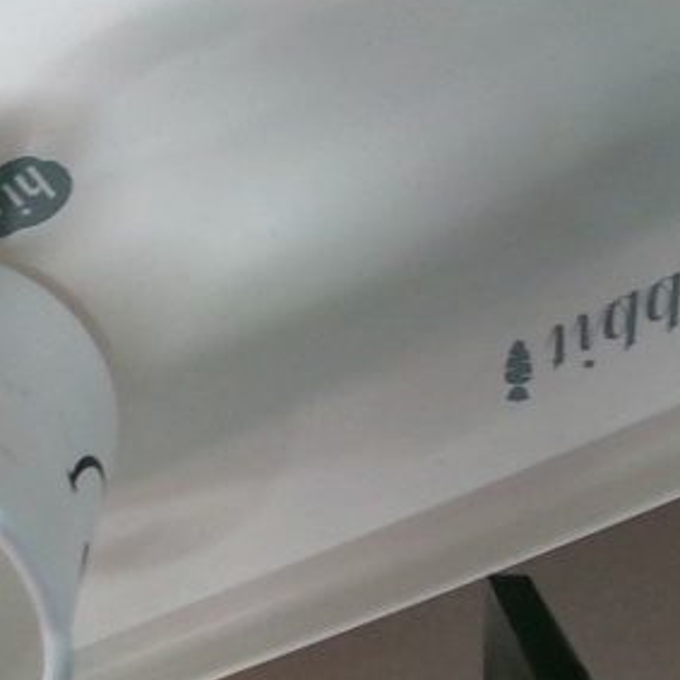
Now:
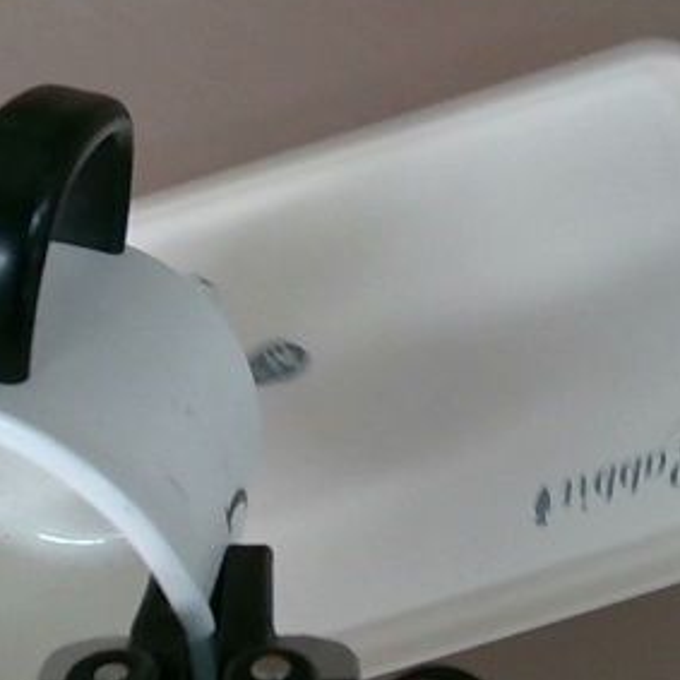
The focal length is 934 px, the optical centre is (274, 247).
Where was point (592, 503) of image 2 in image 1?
[600, 353]
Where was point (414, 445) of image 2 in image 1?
[281, 302]
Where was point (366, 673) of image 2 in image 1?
[265, 652]
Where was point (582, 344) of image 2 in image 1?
[555, 86]
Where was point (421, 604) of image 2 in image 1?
[338, 542]
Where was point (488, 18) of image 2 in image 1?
out of view
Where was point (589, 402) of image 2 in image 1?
[579, 188]
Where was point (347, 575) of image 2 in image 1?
[211, 514]
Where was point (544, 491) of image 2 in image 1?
[520, 350]
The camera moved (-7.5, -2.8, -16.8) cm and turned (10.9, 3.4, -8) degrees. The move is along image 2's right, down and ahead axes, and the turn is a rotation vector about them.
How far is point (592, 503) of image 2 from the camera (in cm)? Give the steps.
Same point in image 1: (600, 353)
Lens distortion: small
With the camera's turn undone = (600, 353) rotated by (-10.9, -3.4, 8) degrees = (521, 578)
Shift in y = 578 - 503 = 75 px
Pixels from centre = 578 - 247 = 331 px
Depth = (focal length * move down - pixels from centre * move ahead) / shift = (934 * (-2.8) - 331 * (-16.8)) / 75 = (-2615.2 - (-5560.8)) / 75 = 2945.6 / 75 = 39.3 cm
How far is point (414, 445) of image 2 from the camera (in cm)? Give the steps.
Same point in image 1: (281, 302)
Lens distortion: small
With the camera's turn undone = (281, 302) rotated by (-10.9, -3.4, 8) degrees = (204, 481)
Shift in x = 204 - 414 = -210 px
Pixels from centre = 204 - 274 = -70 px
Depth = (focal length * move right - pixels from centre * move ahead) / shift = (934 * (-7.5) - (-70) * (-16.8)) / (-210) = (-7005 - 1176) / (-210) = -8181 / (-210) = 39.0 cm
